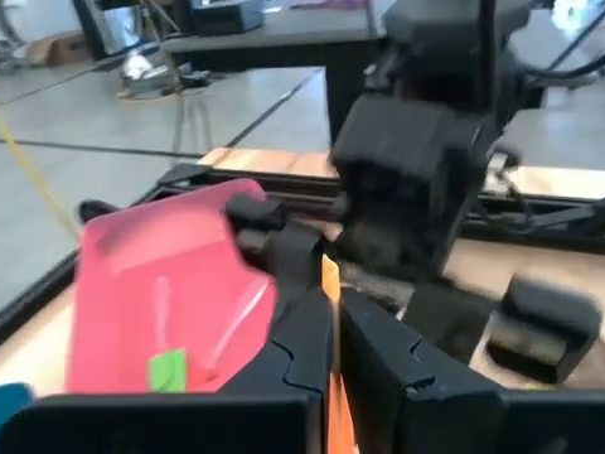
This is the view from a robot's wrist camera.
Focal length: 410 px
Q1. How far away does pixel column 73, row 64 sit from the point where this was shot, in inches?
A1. About 219.0 in.

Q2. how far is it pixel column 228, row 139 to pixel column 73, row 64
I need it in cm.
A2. Approximately 408.2 cm.

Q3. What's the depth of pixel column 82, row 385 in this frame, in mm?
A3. Somewhere near 269 mm.

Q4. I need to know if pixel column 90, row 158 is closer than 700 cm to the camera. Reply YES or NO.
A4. YES

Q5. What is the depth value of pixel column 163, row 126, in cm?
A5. The camera is 336.5 cm from pixel column 163, row 126.

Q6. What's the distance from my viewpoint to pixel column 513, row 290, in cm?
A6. Somewhere near 17.9 cm.

